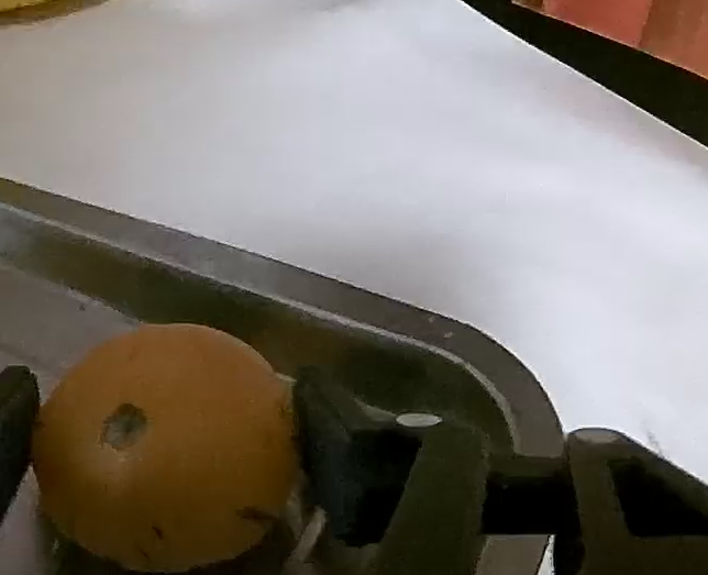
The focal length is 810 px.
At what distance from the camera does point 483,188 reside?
10.70 inches

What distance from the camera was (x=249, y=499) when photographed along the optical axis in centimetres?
11.7

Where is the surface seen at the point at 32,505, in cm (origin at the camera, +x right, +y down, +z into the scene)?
(-6.4, 4.7, 15.8)

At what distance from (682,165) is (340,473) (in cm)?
24.0

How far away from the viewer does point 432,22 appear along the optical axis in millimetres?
353

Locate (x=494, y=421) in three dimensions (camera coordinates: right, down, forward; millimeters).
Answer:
(30, 28, 171)

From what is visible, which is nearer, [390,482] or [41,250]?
[390,482]

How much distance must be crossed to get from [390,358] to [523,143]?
140 mm

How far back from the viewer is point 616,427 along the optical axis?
205 mm

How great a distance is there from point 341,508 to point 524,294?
0.465 feet

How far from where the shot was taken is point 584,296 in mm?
240

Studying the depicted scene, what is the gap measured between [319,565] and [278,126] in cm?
16.9

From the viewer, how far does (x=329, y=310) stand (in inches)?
7.44

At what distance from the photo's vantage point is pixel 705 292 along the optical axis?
0.246m

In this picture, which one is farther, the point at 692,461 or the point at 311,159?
the point at 311,159

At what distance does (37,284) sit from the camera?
20.6 cm

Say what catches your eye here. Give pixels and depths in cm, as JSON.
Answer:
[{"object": "orange", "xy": [164, 449], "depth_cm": 11.4}]

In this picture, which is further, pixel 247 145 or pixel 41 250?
pixel 247 145
